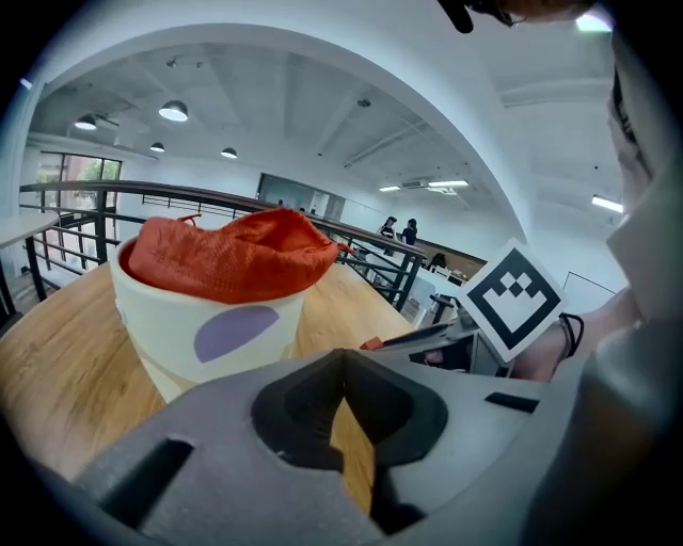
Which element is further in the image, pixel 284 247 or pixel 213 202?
pixel 213 202

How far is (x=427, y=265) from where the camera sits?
205.49 inches

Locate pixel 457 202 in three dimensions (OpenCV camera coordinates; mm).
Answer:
(3744, -2190, 4288)

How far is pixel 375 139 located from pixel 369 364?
5.126 meters

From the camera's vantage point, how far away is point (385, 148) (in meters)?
3.786

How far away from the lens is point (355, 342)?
0.359m

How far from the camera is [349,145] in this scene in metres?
4.349

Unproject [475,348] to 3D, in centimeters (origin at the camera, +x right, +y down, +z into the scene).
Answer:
(9.7, 5.6, 8.9)

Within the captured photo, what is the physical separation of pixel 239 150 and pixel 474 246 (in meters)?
8.336

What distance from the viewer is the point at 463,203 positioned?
378.6cm

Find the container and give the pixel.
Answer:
(161,321)

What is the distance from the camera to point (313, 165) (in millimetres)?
5449

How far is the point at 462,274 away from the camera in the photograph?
3.895 meters

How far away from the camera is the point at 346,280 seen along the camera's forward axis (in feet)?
2.477

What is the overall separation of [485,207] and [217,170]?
903.2cm

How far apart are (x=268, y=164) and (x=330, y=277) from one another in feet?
20.810

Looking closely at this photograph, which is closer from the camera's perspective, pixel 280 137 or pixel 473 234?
pixel 473 234

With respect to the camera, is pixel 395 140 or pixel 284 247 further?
pixel 395 140
